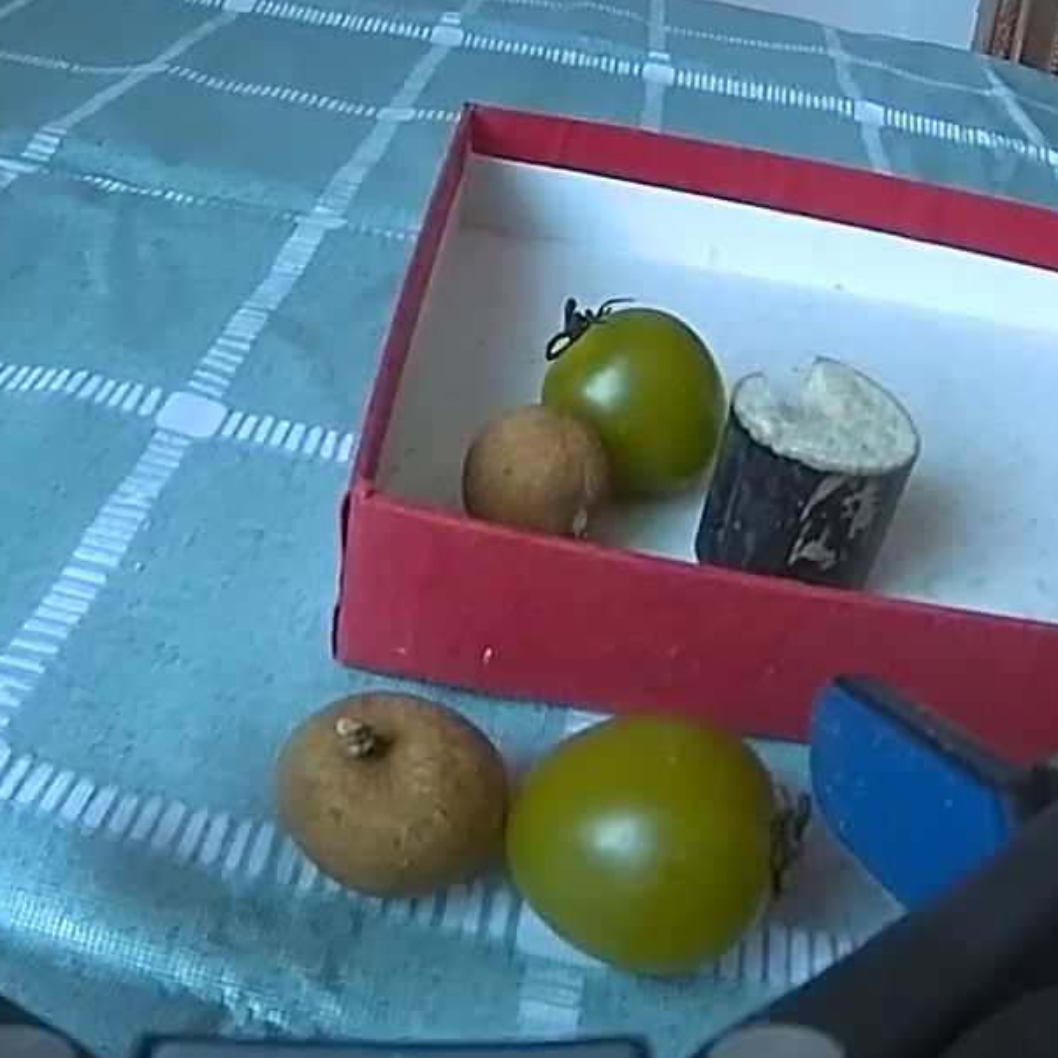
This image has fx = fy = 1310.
Which direction, right or left as seen in the image, should the brown fruit @ [389, 788] be nudged to get it closer to the green tomato @ [642, 828]?
A: left B: right
B: right
If the robot clears objects from left to right in the image, which does it pick first, the brown fruit @ [389, 788] or the green tomato @ [642, 828]?
A: the brown fruit B: the green tomato
A: the brown fruit
